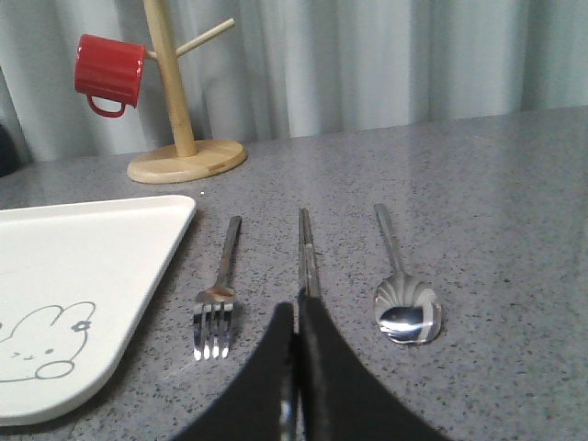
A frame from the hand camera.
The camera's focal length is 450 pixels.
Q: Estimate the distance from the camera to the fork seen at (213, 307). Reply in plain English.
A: 0.262 m from the camera.
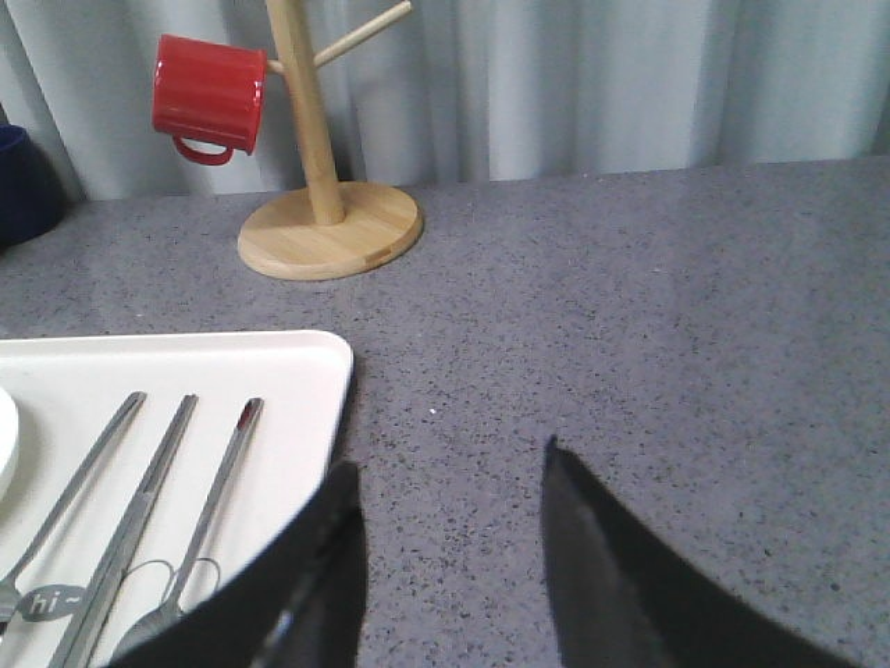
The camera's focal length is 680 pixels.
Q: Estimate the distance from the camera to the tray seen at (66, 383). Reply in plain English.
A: 0.429 m from the camera.
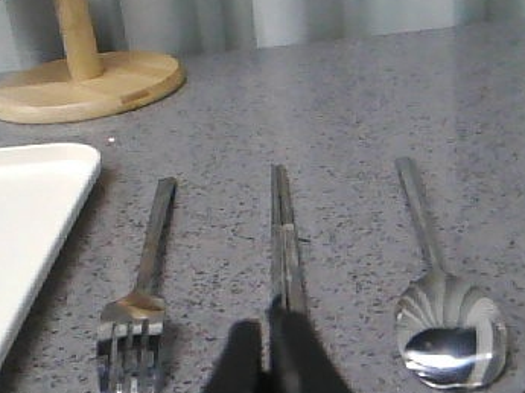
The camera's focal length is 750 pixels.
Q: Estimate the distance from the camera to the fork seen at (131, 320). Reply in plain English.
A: 0.266 m from the camera.
